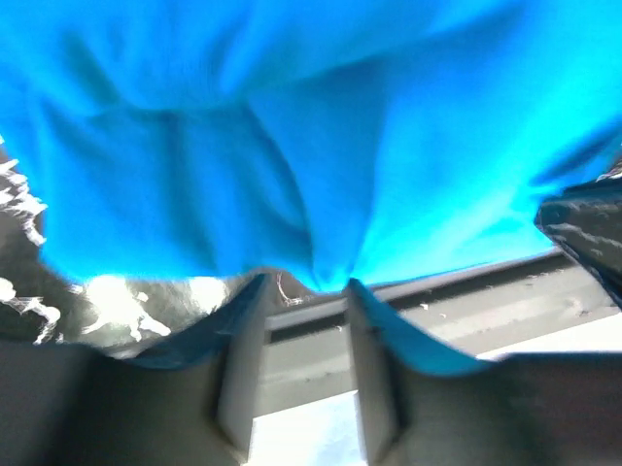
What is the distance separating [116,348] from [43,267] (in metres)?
0.074

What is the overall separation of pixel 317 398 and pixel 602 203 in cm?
27.8

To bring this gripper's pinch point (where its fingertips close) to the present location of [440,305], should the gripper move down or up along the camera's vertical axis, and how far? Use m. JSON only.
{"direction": "down", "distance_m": 0.030}

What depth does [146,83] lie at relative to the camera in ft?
0.315

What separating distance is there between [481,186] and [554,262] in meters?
0.193

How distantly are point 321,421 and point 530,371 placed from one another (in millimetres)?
395

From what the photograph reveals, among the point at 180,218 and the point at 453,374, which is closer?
the point at 453,374

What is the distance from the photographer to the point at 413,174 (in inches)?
4.68

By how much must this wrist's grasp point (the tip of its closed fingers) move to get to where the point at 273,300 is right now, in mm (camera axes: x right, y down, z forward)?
(-21, 18, 71)

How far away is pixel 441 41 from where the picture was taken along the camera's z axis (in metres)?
0.104

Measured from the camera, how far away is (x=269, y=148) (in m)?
0.112

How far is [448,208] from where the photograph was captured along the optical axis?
13.0cm

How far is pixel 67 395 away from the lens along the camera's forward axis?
3.1 cm

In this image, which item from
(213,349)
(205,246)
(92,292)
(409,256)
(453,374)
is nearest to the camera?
(453,374)

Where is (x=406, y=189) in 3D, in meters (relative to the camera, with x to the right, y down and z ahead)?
(0.030, -0.015, 0.121)

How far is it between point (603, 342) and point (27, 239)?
553mm

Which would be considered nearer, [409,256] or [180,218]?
[180,218]

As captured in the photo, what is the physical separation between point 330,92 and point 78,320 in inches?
6.66

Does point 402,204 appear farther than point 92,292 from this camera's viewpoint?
No

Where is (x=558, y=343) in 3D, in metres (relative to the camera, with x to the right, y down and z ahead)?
(0.261, 0.113, 0.398)

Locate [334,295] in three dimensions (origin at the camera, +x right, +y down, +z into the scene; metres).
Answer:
(0.014, 0.036, 0.234)

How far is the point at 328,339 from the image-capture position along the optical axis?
266 millimetres

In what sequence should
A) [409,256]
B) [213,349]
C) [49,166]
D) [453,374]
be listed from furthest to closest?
[409,256] > [49,166] > [213,349] > [453,374]

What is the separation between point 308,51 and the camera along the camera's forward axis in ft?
0.327

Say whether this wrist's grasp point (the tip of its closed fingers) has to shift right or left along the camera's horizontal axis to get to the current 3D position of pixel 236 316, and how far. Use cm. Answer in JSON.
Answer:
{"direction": "left", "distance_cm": 1.8}

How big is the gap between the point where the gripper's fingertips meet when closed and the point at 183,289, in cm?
7.7

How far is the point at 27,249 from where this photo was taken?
0.493 ft
